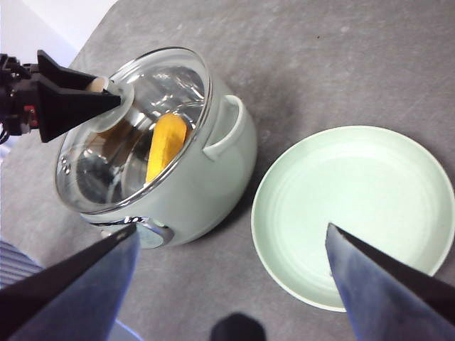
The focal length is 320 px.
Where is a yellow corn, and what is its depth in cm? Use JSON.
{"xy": [166, 145], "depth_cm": 42.9}
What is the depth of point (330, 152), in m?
0.384
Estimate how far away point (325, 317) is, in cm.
31.3
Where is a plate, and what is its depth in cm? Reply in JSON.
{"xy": [355, 212], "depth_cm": 34.3}
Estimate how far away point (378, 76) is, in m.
0.414
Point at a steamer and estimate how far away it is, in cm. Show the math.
Pixel: (212, 178)
Endpoints: (106, 227), (219, 80)
Apparent span = √((219 - 106)² + (227 - 80)²) = 185 px
Actual span ≈ 20.6 cm
Depth = focal length · actual span / apparent span = 320 · 20.6 / 185 = 35.6 cm
